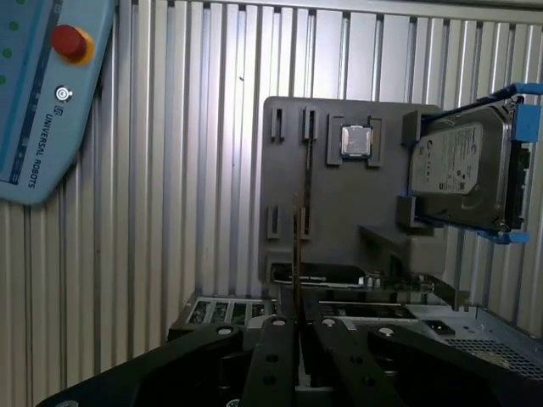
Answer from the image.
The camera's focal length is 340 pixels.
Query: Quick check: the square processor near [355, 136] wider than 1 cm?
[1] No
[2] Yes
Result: [2]
